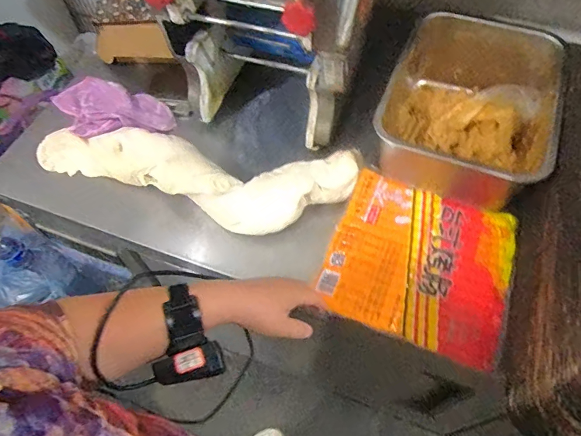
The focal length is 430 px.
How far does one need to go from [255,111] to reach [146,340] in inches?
21.52

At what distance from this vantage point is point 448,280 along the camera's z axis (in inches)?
25.06

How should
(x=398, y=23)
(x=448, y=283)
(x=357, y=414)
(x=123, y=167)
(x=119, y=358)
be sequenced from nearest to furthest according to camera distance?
(x=119, y=358), (x=448, y=283), (x=123, y=167), (x=398, y=23), (x=357, y=414)

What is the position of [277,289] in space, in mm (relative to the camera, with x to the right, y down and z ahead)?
(-15, 84, 504)

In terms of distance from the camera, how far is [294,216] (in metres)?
0.715

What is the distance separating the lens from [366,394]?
129.9cm

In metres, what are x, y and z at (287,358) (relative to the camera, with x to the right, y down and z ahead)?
(-0.009, 0.437, 1.338)

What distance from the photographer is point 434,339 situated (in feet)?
1.943

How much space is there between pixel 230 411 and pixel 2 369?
3.886ft

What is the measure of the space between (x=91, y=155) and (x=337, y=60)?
1.601 feet

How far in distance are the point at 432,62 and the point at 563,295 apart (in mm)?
570

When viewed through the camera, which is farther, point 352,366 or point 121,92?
point 352,366

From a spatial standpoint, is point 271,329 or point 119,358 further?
point 271,329

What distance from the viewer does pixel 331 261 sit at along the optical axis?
0.656m

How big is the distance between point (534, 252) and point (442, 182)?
0.181 metres

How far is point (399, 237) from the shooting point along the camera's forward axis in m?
0.679

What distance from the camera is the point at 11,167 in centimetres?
80.9

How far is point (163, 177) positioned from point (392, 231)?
15.59 inches

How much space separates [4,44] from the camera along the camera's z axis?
41.76 inches

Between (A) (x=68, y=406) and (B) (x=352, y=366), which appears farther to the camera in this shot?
(B) (x=352, y=366)

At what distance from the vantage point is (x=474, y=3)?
0.975m

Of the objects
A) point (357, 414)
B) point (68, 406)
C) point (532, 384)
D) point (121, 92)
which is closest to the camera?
point (68, 406)

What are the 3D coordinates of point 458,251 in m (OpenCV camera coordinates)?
(0.260, 0.051, 0.662)
